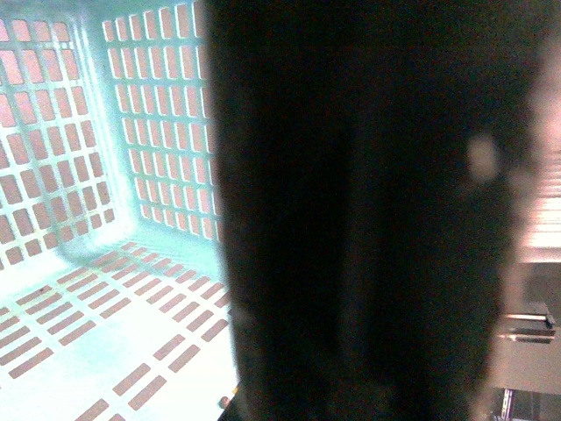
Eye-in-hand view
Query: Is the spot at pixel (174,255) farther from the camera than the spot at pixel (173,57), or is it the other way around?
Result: spot at pixel (174,255)
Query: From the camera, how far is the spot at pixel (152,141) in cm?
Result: 29.8
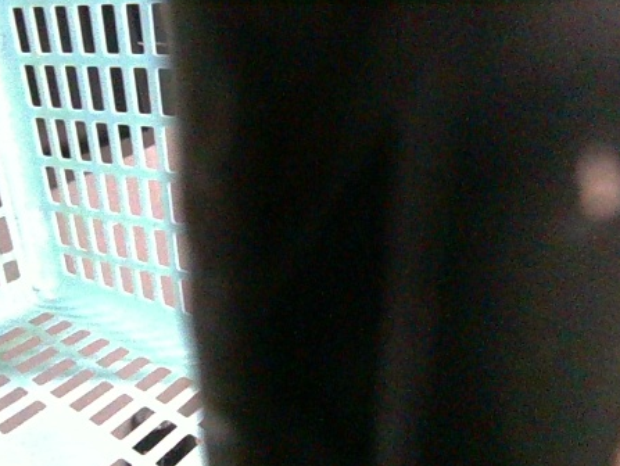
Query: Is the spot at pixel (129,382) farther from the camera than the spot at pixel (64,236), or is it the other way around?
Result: spot at pixel (64,236)
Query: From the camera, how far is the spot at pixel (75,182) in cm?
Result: 32.0
